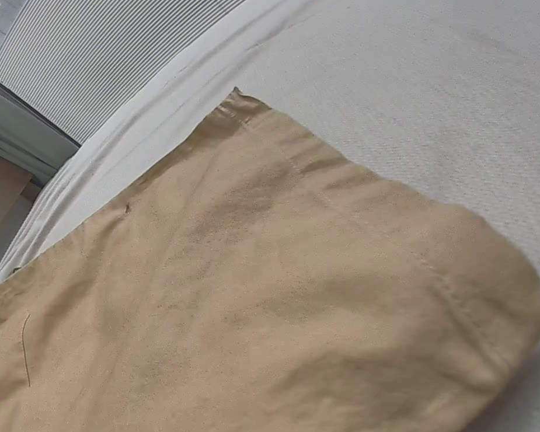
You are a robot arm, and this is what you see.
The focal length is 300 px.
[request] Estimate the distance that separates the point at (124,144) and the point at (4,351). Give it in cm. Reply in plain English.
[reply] Looks like 35.8 centimeters.
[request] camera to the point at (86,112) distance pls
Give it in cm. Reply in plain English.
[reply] 109.8 centimeters from the camera.
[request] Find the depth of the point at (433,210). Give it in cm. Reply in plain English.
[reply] 9.5 centimeters or so.
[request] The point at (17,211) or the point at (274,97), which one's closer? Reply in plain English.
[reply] Closer: the point at (274,97)
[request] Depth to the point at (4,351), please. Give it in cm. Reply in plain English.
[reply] Looks like 17.6 centimeters.
